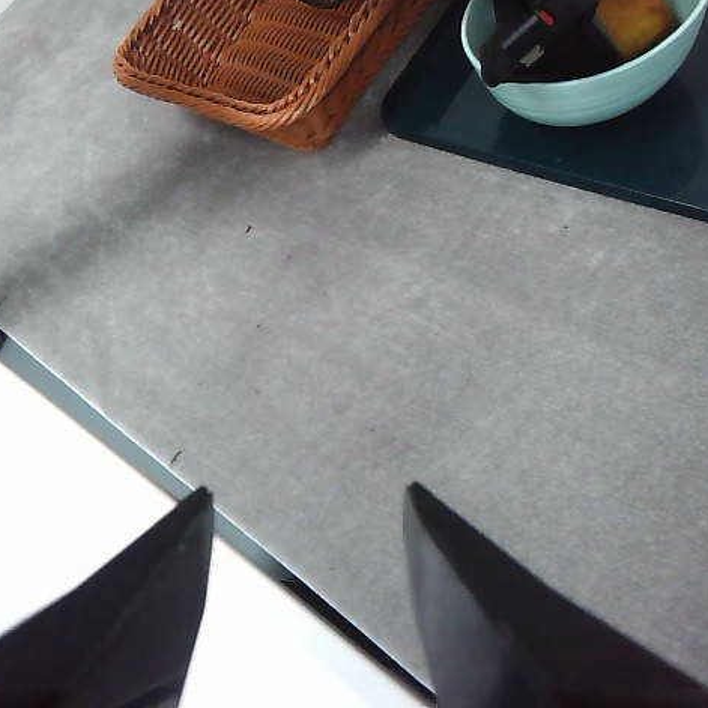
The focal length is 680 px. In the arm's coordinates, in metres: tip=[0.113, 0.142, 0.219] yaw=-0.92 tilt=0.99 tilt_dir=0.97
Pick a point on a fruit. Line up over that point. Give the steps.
Fruit: at (638, 17)
Spot straight below the gripper: (517, 648)
Gap right in the image: about 0.111 m
Gap up in the image: about 0.275 m
Image right, in the arm's axes = (cos(yaw), sin(yaw)) = (cos(-0.92), sin(-0.92)) = (0.606, -0.796)
Image up, in the arm's axes = (-sin(yaw), cos(yaw)) = (0.796, 0.606)
Move = gap right * image right + gap up * image up = 0.111 * (0.606, -0.796) + 0.275 * (0.796, 0.606) = (0.286, 0.078) m
New position = tip + move = (0.113, 0.142) + (0.286, 0.078) = (0.399, 0.220) m
Distance to move = sqrt(0.286^2 + 0.078^2) = 0.296 m
Lined up already (within 0.02 m)? 0.296 >= 0.02, so no
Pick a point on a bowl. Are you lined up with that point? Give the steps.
Bowl: at (579, 92)
Spot straight below the gripper: (517, 648)
Gap right in the image: about 0.076 m
Gap up in the image: about 0.226 m
Image right, in the arm's axes = (cos(yaw), sin(yaw)) = (cos(-0.92), sin(-0.92)) = (0.606, -0.796)
Image up, in the arm's axes = (-sin(yaw), cos(yaw)) = (0.796, 0.606)
Move = gap right * image right + gap up * image up = 0.076 * (0.606, -0.796) + 0.226 * (0.796, 0.606) = (0.226, 0.076) m
New position = tip + move = (0.113, 0.142) + (0.226, 0.076) = (0.339, 0.218) m
Distance to move = sqrt(0.226^2 + 0.076^2) = 0.238 m
Lined up (within 0.02 m)? 0.238 >= 0.02, so no
